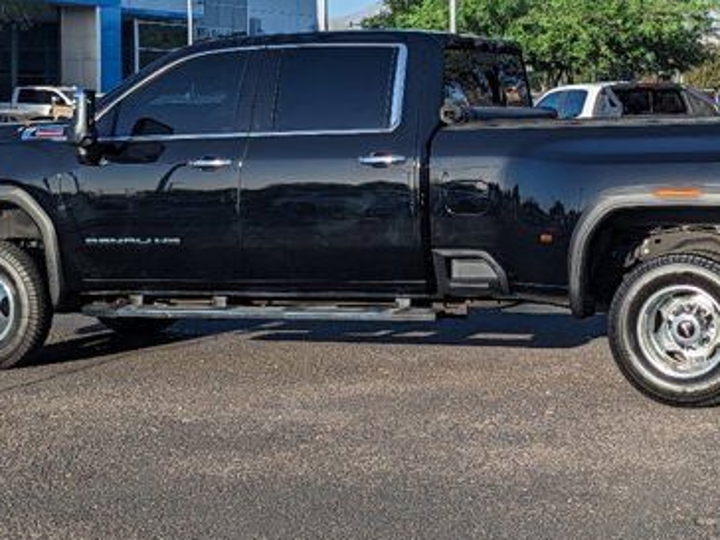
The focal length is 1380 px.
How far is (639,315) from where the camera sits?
275 inches

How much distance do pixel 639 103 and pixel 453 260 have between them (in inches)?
529

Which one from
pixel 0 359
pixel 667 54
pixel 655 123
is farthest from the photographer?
pixel 667 54

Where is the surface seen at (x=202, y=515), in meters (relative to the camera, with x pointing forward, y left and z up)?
(5.23, 0.58, -0.91)

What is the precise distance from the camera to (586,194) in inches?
272

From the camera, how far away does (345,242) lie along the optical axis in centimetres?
738

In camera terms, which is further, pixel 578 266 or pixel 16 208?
pixel 16 208

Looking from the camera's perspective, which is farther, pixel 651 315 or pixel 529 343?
pixel 529 343

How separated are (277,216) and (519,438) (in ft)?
6.44

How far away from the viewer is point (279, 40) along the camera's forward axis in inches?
313

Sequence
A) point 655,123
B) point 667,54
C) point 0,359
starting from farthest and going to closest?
point 667,54
point 0,359
point 655,123

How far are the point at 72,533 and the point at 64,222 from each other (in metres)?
3.20

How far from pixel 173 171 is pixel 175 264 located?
1.70ft

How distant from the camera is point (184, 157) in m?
7.73

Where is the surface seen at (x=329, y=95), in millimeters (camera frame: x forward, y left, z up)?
(7679, 171, 969)

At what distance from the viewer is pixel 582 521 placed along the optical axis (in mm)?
5094

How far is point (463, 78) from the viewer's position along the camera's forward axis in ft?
26.1

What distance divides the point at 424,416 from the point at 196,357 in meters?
2.16

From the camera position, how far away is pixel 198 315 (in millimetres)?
7753

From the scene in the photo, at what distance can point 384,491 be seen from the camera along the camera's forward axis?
550 centimetres

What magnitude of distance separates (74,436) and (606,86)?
14437 millimetres

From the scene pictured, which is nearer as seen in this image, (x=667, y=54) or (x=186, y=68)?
(x=186, y=68)

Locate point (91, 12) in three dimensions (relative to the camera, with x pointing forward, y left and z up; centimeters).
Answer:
(5360, 1037, 995)
